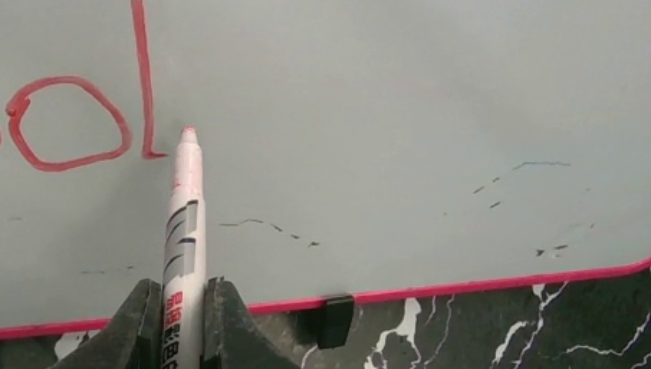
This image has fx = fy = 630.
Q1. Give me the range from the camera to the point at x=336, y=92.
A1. 0.206 m

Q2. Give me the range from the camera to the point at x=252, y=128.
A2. 0.204 m

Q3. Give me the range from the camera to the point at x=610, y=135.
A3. 0.257 m

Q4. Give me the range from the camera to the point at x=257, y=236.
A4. 0.238 m

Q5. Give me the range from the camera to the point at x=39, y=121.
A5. 0.179 m

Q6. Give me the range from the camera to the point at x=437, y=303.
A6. 0.323 m

